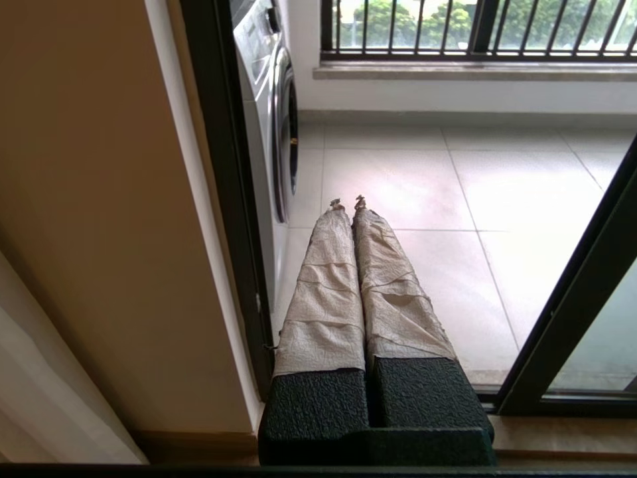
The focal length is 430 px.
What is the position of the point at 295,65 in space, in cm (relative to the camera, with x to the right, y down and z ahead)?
(-10.7, -80.9, 203.9)

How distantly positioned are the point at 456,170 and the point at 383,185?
34.4 cm

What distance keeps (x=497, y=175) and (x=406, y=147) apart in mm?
423

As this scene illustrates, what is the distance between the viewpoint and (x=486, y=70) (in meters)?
2.023

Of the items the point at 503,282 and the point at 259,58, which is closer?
the point at 259,58

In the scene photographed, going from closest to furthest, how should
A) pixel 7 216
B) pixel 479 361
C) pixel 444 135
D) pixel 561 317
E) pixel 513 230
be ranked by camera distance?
1. pixel 7 216
2. pixel 561 317
3. pixel 479 361
4. pixel 513 230
5. pixel 444 135

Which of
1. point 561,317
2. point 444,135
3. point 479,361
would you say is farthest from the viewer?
point 444,135

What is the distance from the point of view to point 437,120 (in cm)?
218.6

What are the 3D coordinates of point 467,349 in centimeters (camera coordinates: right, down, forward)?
(43.2, 32.1, 126.3)

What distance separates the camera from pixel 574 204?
1.737 metres

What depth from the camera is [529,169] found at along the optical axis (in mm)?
1909

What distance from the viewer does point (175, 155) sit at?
19.15 inches

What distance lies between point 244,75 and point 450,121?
63.27 inches

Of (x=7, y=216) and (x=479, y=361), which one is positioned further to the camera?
(x=479, y=361)

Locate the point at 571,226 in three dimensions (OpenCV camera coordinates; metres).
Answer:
(0.949, -0.048, 1.639)

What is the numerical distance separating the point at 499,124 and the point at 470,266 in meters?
1.026

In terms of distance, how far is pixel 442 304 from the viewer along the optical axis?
1.383 metres

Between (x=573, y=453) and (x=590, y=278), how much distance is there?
20.84 inches

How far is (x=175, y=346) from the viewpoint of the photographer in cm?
72.9

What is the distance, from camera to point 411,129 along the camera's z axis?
2159 mm

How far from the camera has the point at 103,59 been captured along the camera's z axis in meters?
0.414

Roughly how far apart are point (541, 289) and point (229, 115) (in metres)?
1.254

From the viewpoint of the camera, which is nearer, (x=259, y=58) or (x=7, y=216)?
(x=7, y=216)
